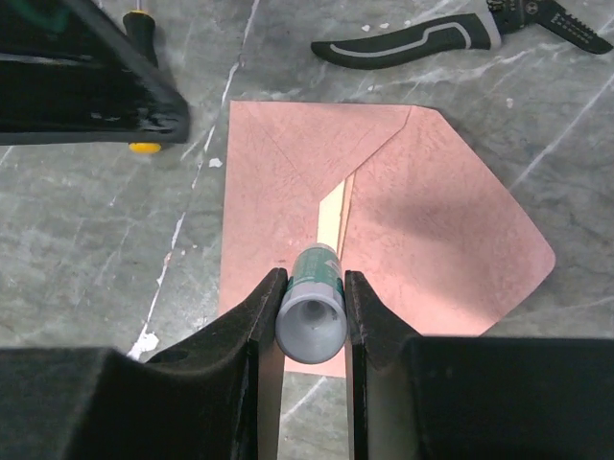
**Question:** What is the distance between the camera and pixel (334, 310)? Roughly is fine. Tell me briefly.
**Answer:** 119 millimeters or so.

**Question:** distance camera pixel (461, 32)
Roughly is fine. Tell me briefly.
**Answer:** I'd estimate 221 millimeters.

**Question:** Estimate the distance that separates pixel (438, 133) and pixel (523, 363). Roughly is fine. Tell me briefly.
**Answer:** They're about 215 millimeters apart.

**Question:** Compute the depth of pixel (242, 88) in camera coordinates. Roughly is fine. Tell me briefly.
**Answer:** 260 millimeters.

